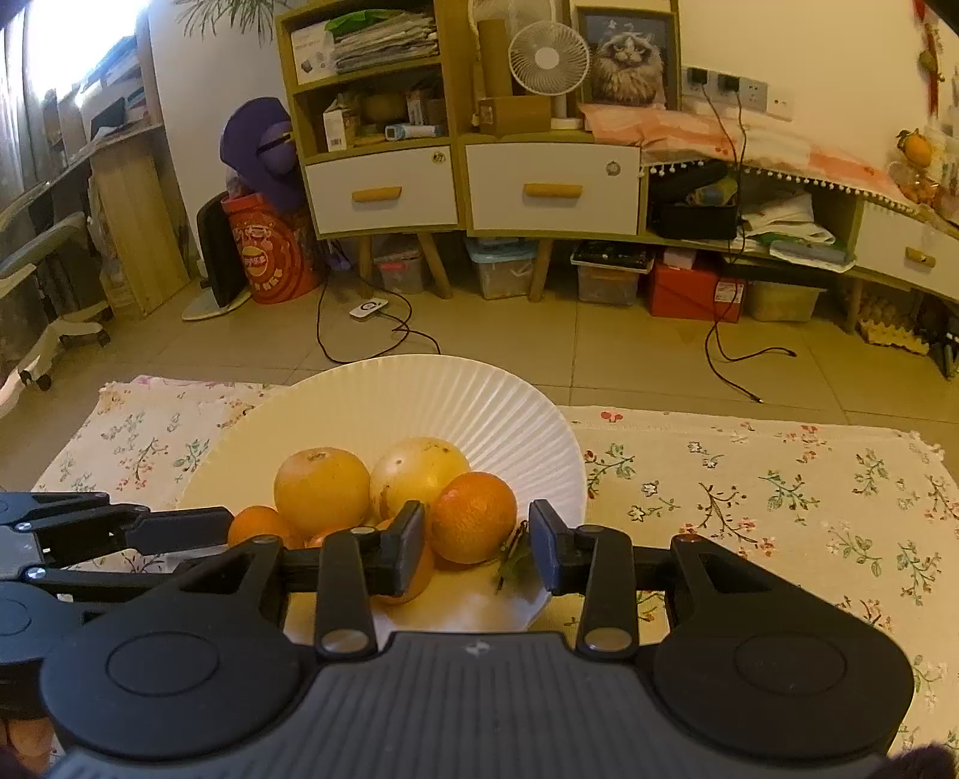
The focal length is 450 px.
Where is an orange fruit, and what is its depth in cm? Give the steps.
Position in the image: (474, 515)
Edge pixels: (445, 559), (499, 478)
Span in pixels = sqrt((499 - 445)^2 + (559 - 478)^2) = 97 px
Real span: about 3.7 cm
Depth = focal length * real span / span in pixels = 450 * 3.7 / 97 = 17.2 cm
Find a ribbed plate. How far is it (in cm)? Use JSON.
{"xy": [507, 428], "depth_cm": 22.9}
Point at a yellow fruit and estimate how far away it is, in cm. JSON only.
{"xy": [321, 488], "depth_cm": 19.7}
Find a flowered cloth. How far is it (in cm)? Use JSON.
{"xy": [847, 512], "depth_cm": 19.2}
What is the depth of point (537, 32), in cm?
70.8
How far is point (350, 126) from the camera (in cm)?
86.1
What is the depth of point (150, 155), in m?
1.155
